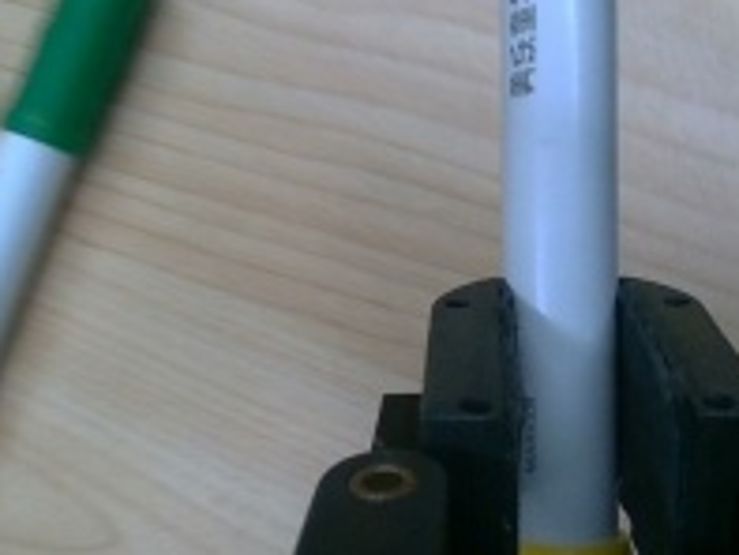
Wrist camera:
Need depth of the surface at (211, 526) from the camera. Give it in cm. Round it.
It's about 17 cm away.
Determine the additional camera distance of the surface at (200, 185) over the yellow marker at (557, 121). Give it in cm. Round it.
9 cm more distance.
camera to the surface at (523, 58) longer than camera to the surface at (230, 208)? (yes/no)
No
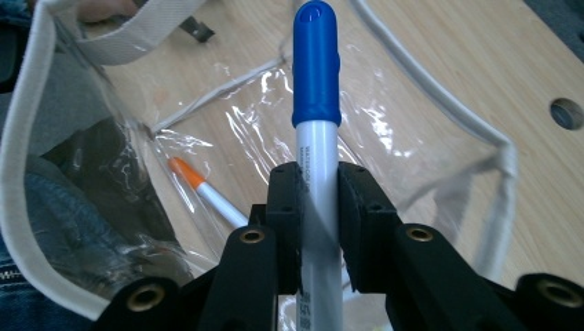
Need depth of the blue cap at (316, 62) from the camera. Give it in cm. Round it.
It's about 12 cm away.
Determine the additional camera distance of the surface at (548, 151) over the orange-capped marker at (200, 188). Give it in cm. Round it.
6 cm more distance.
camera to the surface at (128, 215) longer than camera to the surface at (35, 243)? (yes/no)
Yes
